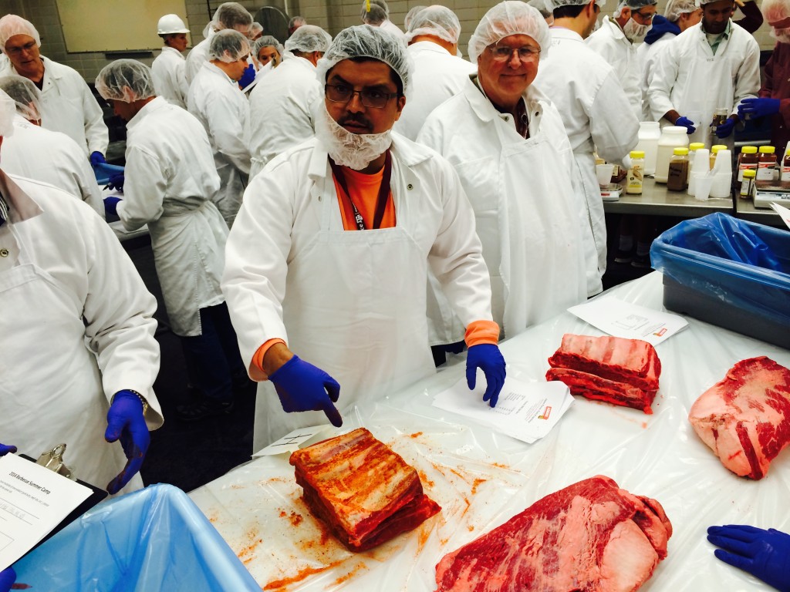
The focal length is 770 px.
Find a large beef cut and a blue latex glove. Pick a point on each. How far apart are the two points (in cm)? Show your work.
Large beef cut: at (361, 489), depth ~ 129.5 cm
Blue latex glove: at (128, 435), depth ~ 139.3 cm
Gap across the image ~ 43.2 cm
Depth gap = 139.3 - 129.5 = 9.8 cm
Straight-line distance = sqrt(gap across the image**2 + depth gap**2) = sqrt(43.2**2 + 9.8**2) = 44.3 cm
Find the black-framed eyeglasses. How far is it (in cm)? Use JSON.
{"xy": [363, 95], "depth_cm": 158.8}
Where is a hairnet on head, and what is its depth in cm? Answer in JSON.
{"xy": [368, 49], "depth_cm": 157.6}
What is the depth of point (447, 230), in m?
1.776
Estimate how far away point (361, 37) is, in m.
1.579
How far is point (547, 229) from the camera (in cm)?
215.7
